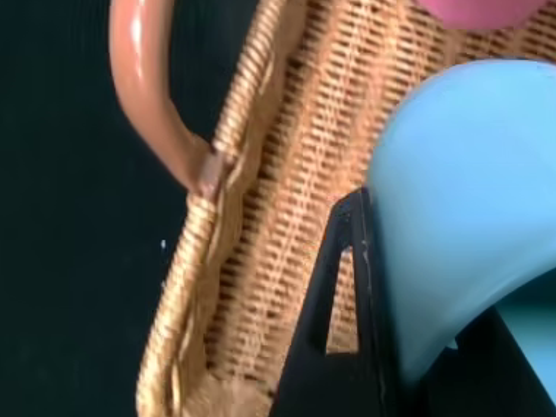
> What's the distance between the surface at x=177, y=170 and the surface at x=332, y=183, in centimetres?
Approx. 9.3 cm
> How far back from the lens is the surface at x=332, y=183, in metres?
Approx. 0.223 m
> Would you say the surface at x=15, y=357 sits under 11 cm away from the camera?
No
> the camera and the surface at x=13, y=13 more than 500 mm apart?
No
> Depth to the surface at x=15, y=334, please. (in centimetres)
Approx. 22.9 cm
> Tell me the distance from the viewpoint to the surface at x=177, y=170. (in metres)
Approx. 0.149 m
